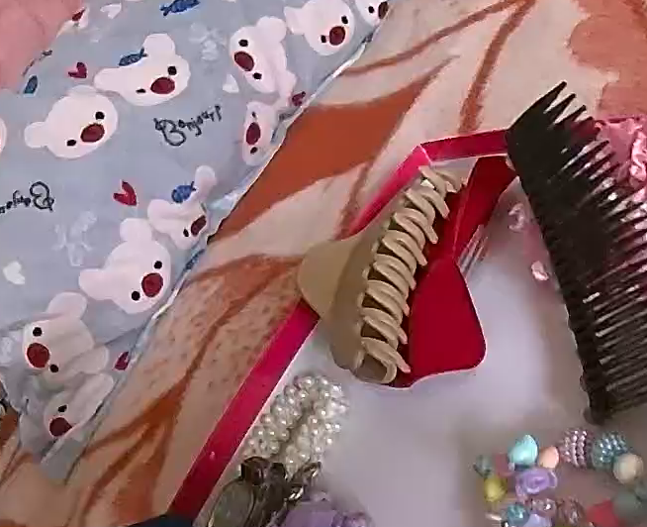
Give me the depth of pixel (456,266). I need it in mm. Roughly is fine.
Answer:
About 262 millimeters.
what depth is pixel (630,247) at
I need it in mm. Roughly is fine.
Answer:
193 millimeters or so.
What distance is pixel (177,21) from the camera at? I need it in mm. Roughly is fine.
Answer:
Around 489 millimeters.
